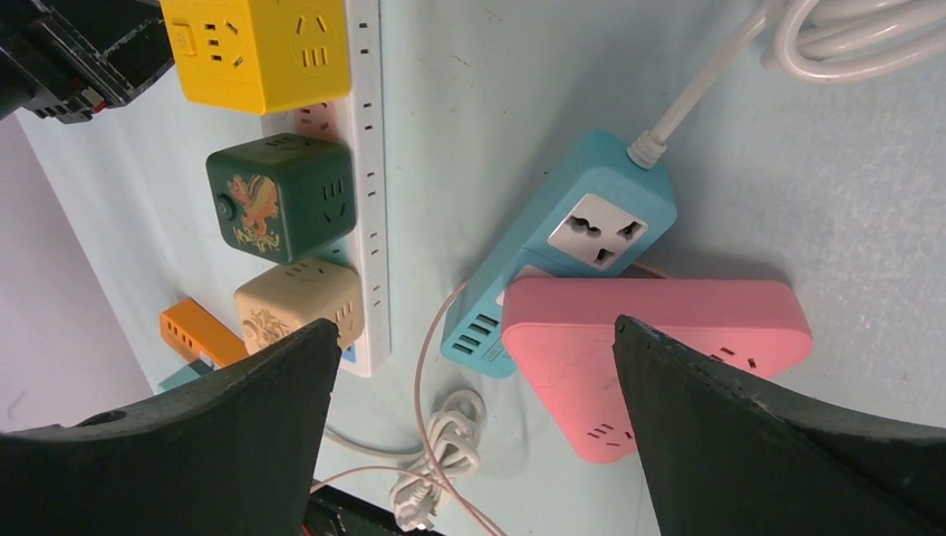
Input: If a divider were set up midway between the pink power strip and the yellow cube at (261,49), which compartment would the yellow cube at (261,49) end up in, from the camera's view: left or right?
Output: Left.
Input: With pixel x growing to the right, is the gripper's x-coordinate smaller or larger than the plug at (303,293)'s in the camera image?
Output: Larger.
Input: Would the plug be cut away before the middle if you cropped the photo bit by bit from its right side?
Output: No.
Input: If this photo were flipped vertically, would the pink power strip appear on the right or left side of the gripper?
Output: Right.
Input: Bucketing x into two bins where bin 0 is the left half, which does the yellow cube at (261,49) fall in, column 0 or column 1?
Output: Column 0.
